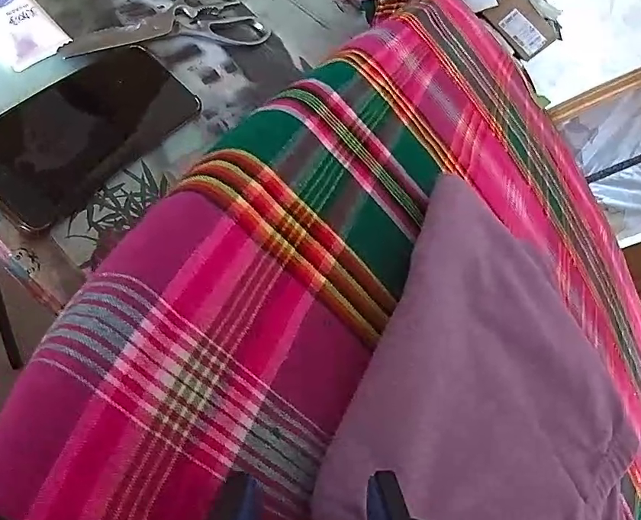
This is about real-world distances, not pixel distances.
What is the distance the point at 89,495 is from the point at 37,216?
17.7 cm

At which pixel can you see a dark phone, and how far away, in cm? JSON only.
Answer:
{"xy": [75, 133], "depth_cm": 25.0}

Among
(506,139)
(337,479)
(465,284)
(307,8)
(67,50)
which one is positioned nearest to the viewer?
(337,479)

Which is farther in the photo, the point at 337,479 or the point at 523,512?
the point at 523,512

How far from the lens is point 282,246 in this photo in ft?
0.54

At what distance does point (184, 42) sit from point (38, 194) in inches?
7.63

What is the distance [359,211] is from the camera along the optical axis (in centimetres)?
20.3

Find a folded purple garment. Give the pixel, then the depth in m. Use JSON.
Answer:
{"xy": [487, 377], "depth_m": 0.190}

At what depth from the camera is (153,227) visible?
141 mm

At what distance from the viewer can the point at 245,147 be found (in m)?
0.18

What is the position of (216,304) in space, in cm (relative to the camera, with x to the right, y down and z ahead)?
(-3.1, 1.3, 13.8)

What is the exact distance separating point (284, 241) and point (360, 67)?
14.8 centimetres

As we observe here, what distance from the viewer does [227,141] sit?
18.1 cm

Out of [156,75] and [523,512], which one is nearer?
[523,512]

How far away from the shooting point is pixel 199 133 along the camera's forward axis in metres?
0.32

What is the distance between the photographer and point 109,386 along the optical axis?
0.11 metres

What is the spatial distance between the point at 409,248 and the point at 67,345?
0.516 ft

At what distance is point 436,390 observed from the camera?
16.2cm

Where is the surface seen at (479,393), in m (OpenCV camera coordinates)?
(0.067, 0.054, 0.181)
